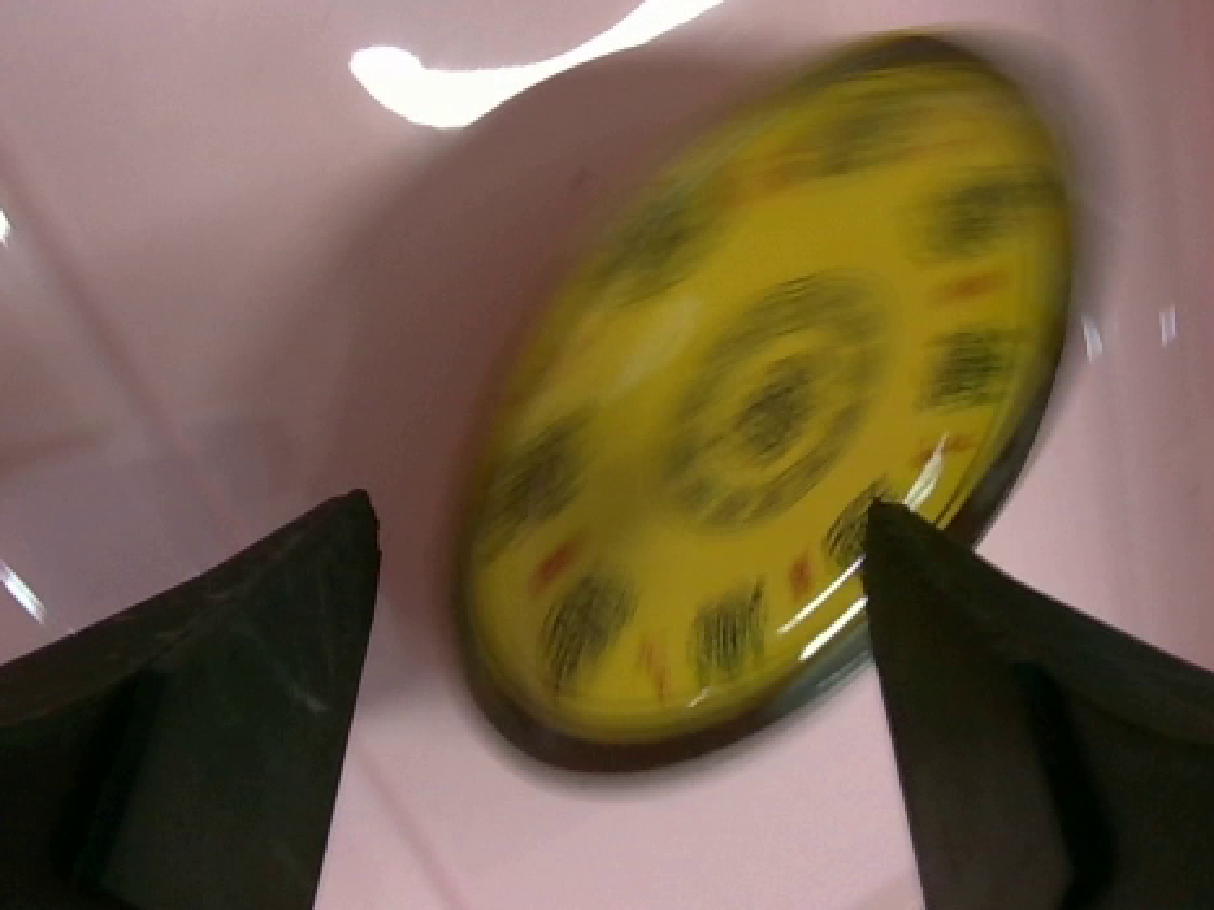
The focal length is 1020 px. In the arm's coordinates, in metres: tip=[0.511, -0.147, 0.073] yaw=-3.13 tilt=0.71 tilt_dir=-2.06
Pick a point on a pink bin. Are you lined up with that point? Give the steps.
Pink bin: at (141, 162)
Spot straight below the gripper: (571, 471)
Gap right in the picture ≈ -0.060 m
Gap up in the picture ≈ 0.052 m
Picture right, in the arm's axes = (cos(yaw), sin(yaw)) = (cos(-3.13), sin(-3.13)) = (-1.000, -0.012)
Picture up, in the arm's axes = (-sin(yaw), cos(yaw)) = (0.012, -1.000)
Move = gap right · picture right + gap up · picture up = -0.060 · (-1.000, -0.012) + 0.052 · (0.012, -1.000) = (0.061, -0.051) m
New position = tip + move = (0.511, -0.147) + (0.061, -0.051) = (0.572, -0.198) m
Distance to move = √(0.061² + (-0.051)²) = 0.080 m
Lined up (within 0.02 m)? 0.080 ≥ 0.02, so no
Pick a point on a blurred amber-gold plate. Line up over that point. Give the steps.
Blurred amber-gold plate: at (778, 396)
Spot straight below the gripper: (571, 471)
Gap right in the picture ≈ 0.038 m
Gap up in the picture ≈ 0.010 m
Picture right, in the arm's axes = (cos(yaw), sin(yaw)) = (cos(-3.13), sin(-3.13)) = (-1.000, -0.012)
Picture up, in the arm's axes = (-sin(yaw), cos(yaw)) = (0.012, -1.000)
Move = gap right · picture right + gap up · picture up = 0.038 · (-1.000, -0.012) + 0.010 · (0.012, -1.000) = (-0.038, -0.010) m
New position = tip + move = (0.511, -0.147) + (-0.038, -0.010) = (0.473, -0.157) m
Distance to move = √((-0.038)² + (-0.010)²) = 0.039 m
Lined up before moving (within 0.02 m)? 0.039 ≥ 0.02, so no
